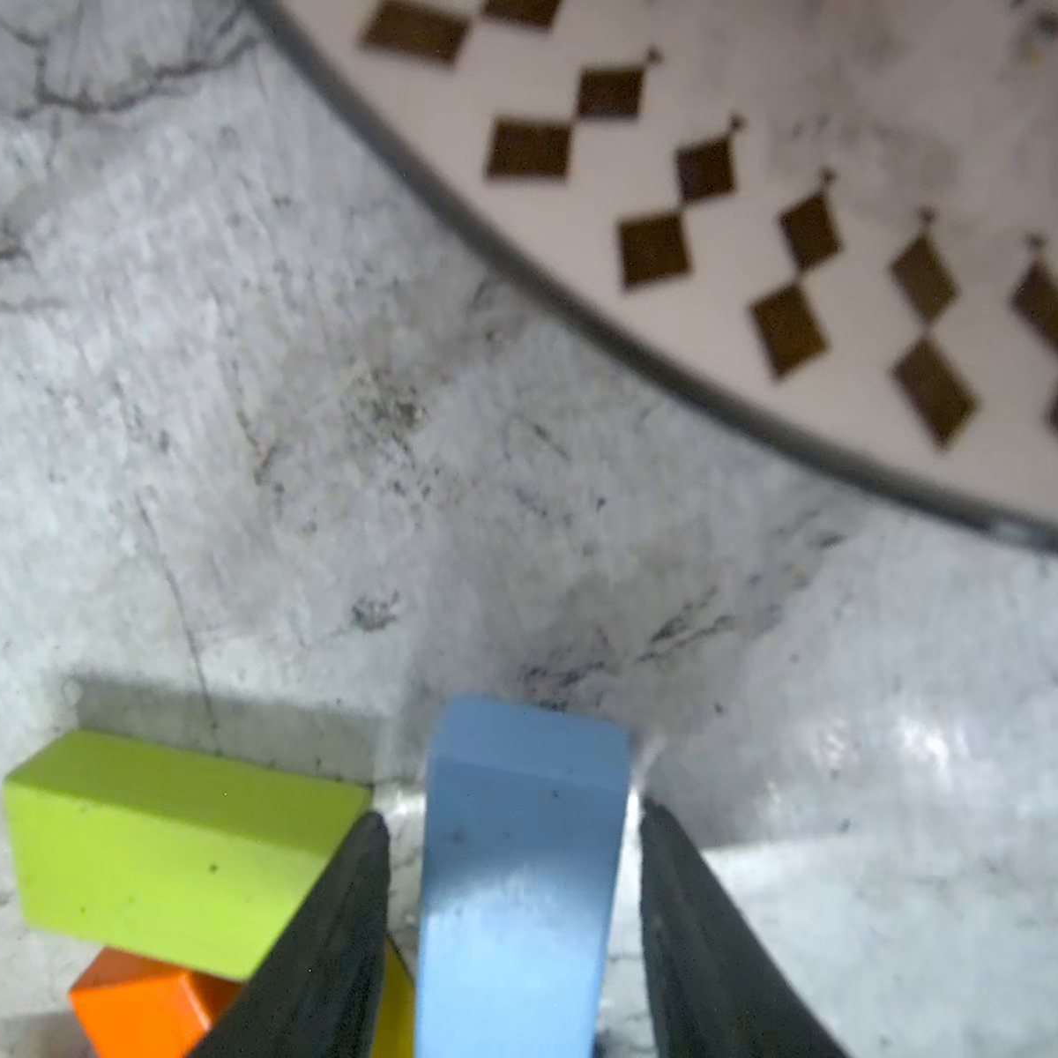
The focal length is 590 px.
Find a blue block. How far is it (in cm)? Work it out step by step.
Pixel: (525, 761)
Edge pixels: (421, 876), (616, 884)
Span in pixels = √((616 − 421)² + (884 − 876)²) = 195 px
True span ≈ 2.7 cm
Depth = focal length × true span / span in pixels = 590 × 2.7 / 195 = 8.2 cm
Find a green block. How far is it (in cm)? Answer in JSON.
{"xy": [168, 843], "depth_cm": 9.5}
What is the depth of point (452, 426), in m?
0.088
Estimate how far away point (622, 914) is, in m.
0.102
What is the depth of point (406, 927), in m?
0.110
